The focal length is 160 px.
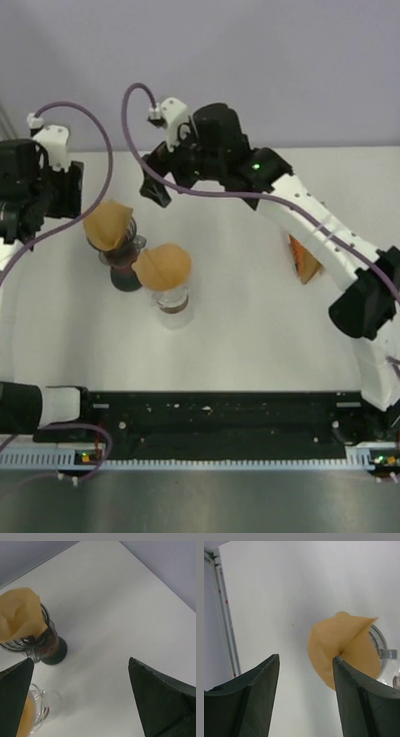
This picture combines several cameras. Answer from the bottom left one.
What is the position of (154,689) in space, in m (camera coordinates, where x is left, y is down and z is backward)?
(-0.034, 0.031, -0.101)

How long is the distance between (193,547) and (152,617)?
0.643 feet

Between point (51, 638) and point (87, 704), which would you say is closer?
point (51, 638)

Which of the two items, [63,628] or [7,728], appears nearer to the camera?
[7,728]

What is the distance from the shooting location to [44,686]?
439 mm

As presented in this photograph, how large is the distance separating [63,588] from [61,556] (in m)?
0.142

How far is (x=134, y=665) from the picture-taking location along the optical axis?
138 mm

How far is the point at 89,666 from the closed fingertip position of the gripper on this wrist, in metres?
0.316

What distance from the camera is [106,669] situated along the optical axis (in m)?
0.456

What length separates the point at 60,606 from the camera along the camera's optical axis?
51.9 cm

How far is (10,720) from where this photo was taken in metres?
0.097

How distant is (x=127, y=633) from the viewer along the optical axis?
1.608 feet

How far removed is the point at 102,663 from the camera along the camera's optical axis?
18.17 inches

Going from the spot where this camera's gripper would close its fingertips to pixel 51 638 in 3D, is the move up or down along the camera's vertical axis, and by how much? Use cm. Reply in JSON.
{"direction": "up", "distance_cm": 2.2}

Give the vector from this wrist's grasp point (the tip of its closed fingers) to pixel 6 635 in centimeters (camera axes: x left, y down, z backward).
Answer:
(14.4, -2.8, -12.0)

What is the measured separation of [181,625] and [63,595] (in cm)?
38.4

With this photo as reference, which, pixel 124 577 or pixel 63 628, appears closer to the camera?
pixel 63 628

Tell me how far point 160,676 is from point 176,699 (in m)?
0.027

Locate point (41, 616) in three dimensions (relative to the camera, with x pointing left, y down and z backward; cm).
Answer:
(9.2, -3.6, -25.4)

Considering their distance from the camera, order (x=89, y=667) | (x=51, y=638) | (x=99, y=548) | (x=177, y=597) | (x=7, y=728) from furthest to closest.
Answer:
1. (x=99, y=548)
2. (x=177, y=597)
3. (x=89, y=667)
4. (x=51, y=638)
5. (x=7, y=728)

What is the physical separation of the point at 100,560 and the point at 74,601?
0.188 metres

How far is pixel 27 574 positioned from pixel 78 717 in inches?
19.89

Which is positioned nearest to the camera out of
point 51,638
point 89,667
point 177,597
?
point 51,638

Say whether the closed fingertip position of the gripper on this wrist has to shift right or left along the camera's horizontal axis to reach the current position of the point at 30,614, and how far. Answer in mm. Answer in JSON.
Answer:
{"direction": "left", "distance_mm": 91}

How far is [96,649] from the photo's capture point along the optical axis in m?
0.474

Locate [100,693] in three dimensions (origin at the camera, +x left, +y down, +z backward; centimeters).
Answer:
(-0.7, 14.7, -43.6)

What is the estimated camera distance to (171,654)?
472 millimetres
